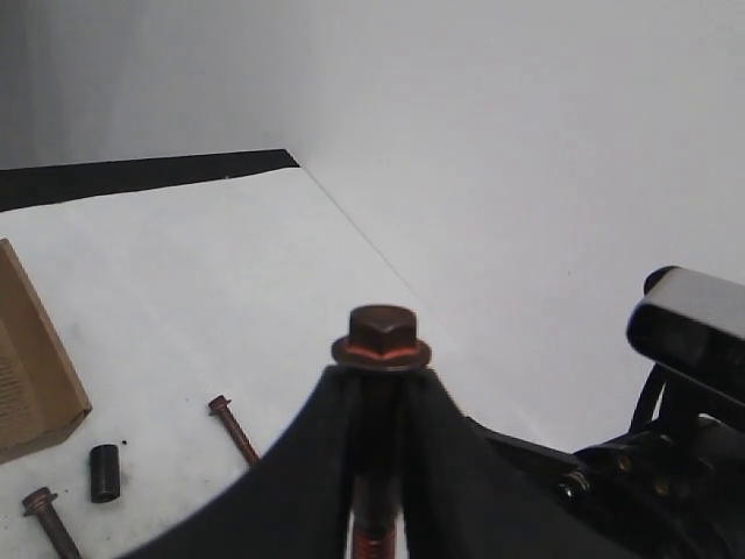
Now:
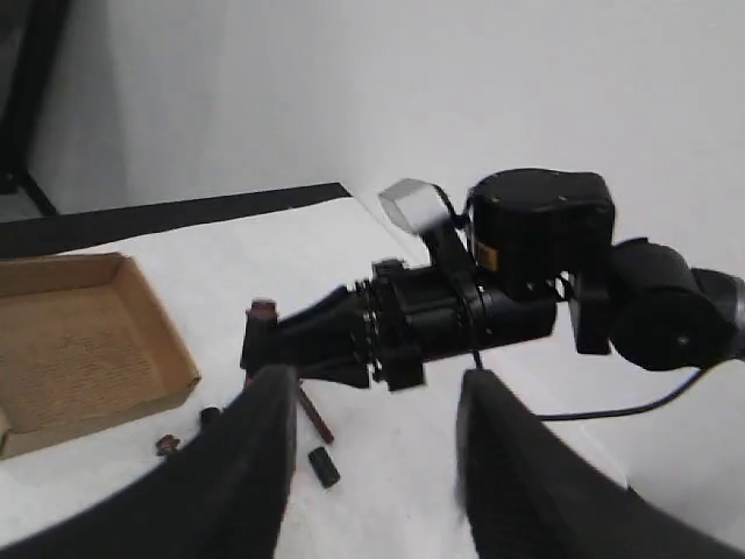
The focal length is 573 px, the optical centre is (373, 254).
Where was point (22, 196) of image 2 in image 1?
out of view
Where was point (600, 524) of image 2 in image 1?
on the gripper
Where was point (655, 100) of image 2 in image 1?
[661, 83]
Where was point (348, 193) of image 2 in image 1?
[296, 163]
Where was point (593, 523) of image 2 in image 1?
on the gripper
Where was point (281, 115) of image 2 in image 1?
[219, 66]
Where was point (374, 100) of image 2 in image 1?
[331, 57]
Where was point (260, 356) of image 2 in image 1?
moved
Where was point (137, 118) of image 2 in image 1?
[47, 55]
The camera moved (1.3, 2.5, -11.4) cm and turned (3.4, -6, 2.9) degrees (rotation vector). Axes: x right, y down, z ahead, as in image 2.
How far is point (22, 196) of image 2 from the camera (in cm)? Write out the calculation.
Match in image 1: out of view, so can't triangulate
Depth ≈ 164.0 cm
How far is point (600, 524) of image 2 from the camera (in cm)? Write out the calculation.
Match in image 1: it moves with the camera, so can't triangulate
Depth ≈ 6.7 cm
